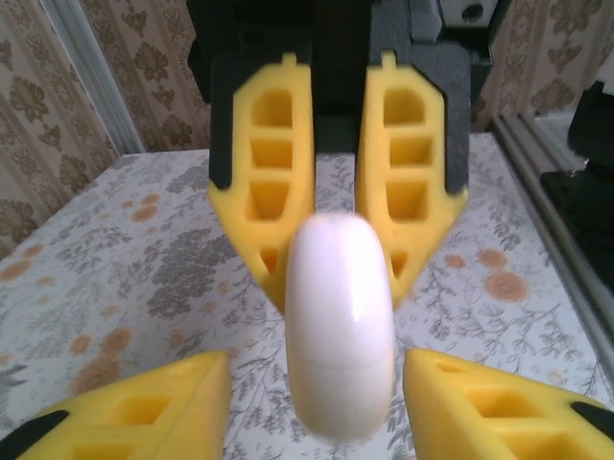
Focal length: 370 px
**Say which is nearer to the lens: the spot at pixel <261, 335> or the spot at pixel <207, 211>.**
the spot at pixel <261, 335>

